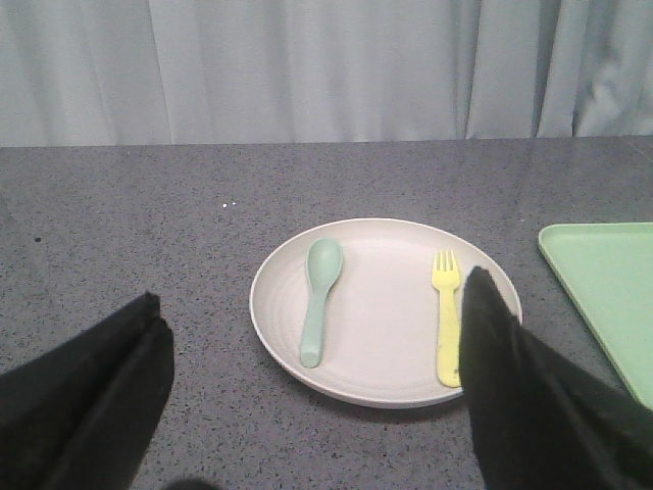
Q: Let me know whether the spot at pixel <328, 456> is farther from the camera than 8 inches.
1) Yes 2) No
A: 1) Yes
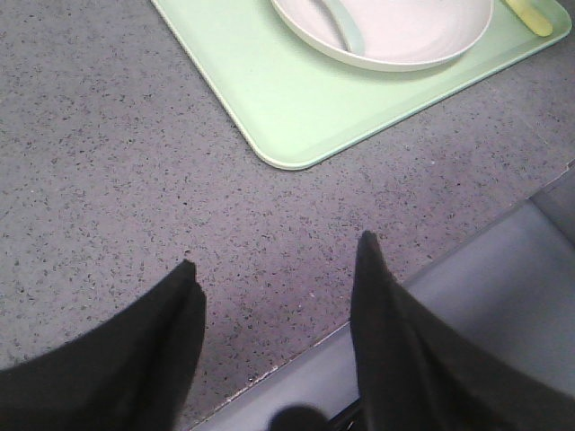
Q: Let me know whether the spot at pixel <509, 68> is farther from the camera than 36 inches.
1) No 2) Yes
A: 1) No
